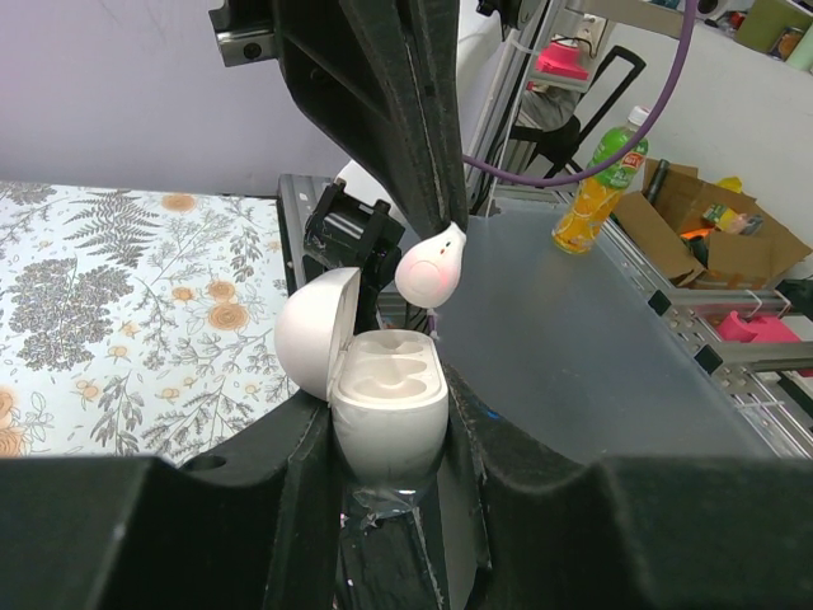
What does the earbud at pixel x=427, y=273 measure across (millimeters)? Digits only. 14
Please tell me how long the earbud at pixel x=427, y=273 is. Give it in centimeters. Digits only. 2.4
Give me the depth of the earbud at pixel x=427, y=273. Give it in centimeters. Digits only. 12.5
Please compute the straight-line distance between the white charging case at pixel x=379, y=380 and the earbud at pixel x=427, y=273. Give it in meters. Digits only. 0.034
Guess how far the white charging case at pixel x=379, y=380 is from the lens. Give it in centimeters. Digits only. 10.3
